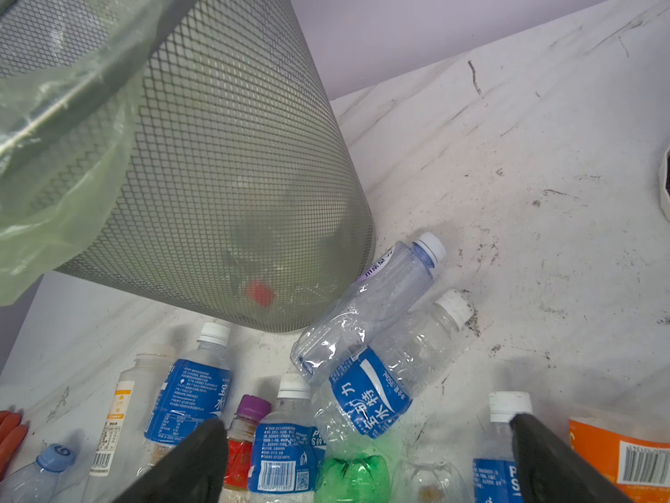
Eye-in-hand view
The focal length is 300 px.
Sweeping a ruler's edge top-to-bottom across the picture, which object does it meet first, the red cap at <259, 293> or the blue-label bottle at <386, 371>?
The red cap
If sunlight bounced off a mirror at the blue-label bottle at <386, 371> and landed on the red cap at <259, 293>, which way in the frame would the reflected light travel, right or left?
Left
On a mirror-reversed display of this view, which side of the red cap at <259, 293> would the white-capped bottle at <373, 297> show up on, left or right?
Left
